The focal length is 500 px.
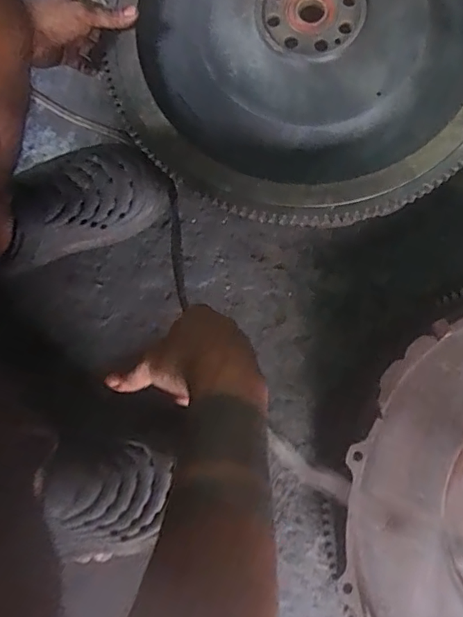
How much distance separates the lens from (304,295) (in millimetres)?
629

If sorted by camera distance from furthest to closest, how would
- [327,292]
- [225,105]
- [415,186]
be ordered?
[327,292], [225,105], [415,186]

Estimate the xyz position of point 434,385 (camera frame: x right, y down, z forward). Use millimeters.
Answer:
(225, 81, 544)

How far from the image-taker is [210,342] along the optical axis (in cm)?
38.8

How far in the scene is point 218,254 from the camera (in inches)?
25.74

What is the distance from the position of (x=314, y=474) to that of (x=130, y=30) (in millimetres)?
498

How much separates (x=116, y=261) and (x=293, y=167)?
27.0cm

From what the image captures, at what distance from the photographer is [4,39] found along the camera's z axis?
0.318 meters

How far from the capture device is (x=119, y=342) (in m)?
0.679

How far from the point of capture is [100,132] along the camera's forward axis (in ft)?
2.198

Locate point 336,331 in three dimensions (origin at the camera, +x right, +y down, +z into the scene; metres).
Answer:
(0.134, 0.024, 0.626)

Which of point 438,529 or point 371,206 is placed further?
point 438,529

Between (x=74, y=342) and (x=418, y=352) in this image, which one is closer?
(x=418, y=352)

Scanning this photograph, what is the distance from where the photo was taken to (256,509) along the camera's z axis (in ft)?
1.006

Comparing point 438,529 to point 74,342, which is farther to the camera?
point 74,342

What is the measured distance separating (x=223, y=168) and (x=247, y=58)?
0.427 ft

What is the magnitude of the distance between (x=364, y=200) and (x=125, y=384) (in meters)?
0.270

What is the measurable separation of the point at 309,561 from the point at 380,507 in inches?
4.53

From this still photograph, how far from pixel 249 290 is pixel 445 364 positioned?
0.249 metres

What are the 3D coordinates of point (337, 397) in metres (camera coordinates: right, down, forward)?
(0.132, 0.100, 0.623)

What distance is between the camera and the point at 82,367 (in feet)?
2.227

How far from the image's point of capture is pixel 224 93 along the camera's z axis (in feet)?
1.797

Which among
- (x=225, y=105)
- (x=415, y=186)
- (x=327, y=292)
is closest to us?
(x=415, y=186)
